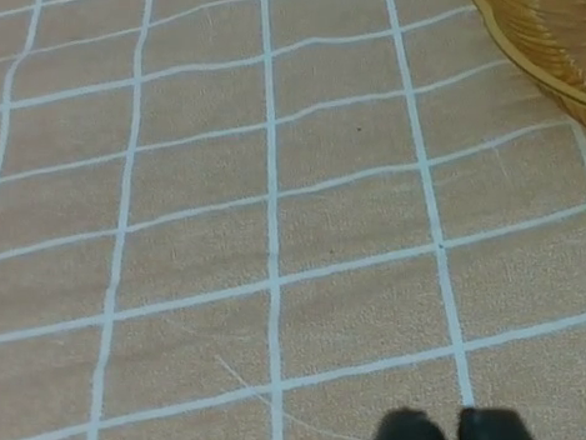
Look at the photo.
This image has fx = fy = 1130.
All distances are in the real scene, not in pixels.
**Work out how far pixel x=91, y=120 is from pixel x=54, y=291. Answer in a sentence.**
It comes to 8.4 cm.

**Depth to pixel x=91, y=120, please. Tell me briefly.**
Maybe 40.6 cm.

**What's the camera depth reading for pixel x=183, y=215? Tell me briefly.**
Around 35.4 cm.

**How far would I have to move to get from pixel x=261, y=328 to pixel x=435, y=254 in a straight line? Tell me briefly.**
Looks like 5.2 cm.

**distance from pixel x=325, y=148 to pixel x=500, y=251? Answer in a sentence.**
My estimate is 7.9 cm.

**Need depth of pixel x=325, y=148 from the camera. Answer in a sentence.**
That's 36.1 cm.

**How far away from the viewer does pixel x=261, y=328 sit? Tell me briefly.**
Depth: 31.0 cm.

**What's the z-distance of pixel x=500, y=251 from the camera? Answer in a sentence.**
That's 30.5 cm.

